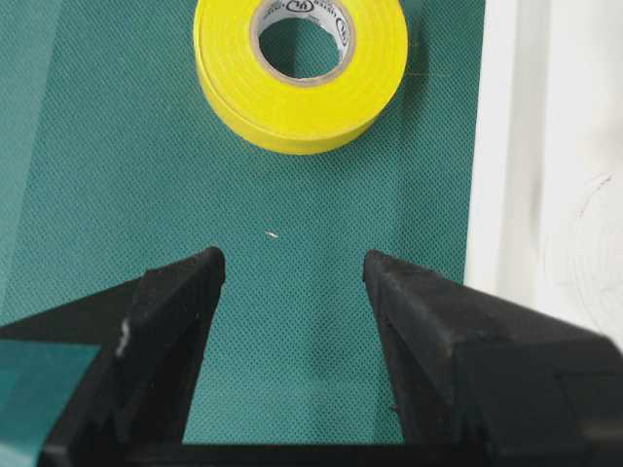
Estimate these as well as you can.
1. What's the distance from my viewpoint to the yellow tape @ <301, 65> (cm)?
23.4 centimeters
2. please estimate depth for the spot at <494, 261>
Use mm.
196 millimeters
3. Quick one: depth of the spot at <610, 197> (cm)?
21.7 centimeters
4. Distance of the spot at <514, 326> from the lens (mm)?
96 millimeters
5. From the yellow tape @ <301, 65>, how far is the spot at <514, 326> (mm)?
162 millimeters
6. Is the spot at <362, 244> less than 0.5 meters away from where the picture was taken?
Yep
